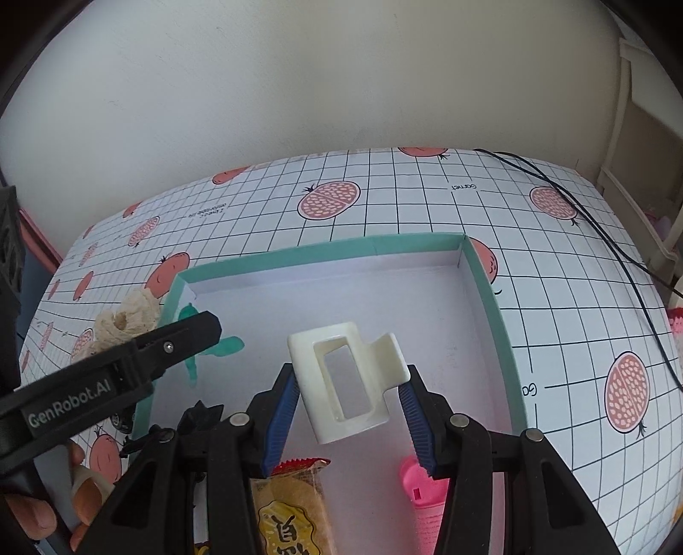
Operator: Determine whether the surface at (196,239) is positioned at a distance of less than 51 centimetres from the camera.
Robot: yes
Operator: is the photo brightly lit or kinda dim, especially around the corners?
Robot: it's softly lit overall, with dark shadowy corners at the top.
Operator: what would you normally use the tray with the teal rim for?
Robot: it's normally used for holding or carrying small items together.
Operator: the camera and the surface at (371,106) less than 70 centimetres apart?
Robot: yes
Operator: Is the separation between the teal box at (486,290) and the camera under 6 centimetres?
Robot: no
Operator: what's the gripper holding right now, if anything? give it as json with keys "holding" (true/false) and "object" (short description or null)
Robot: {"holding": true, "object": "white plastic-looking piece with a rectangular hole and a tab on one side"}
